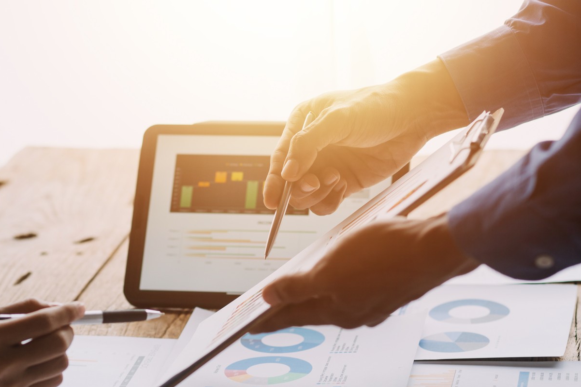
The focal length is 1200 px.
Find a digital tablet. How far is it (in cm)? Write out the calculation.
Pixel: (211, 215)
Edges: (126, 293), (283, 126)
Apparent size = √((283 − 126)² + (293 − 126)²) = 229 px
True size ≈ 20.7 cm
Depth = focal length × true size / apparent size = 1200 × 20.7 / 229 = 108.5 cm
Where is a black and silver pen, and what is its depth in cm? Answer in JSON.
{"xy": [101, 315], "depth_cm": 90.2}
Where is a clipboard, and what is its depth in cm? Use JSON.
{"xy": [306, 259], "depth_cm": 89.0}
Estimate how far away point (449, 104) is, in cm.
104.5
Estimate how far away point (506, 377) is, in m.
0.873
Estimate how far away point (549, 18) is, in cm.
100.6
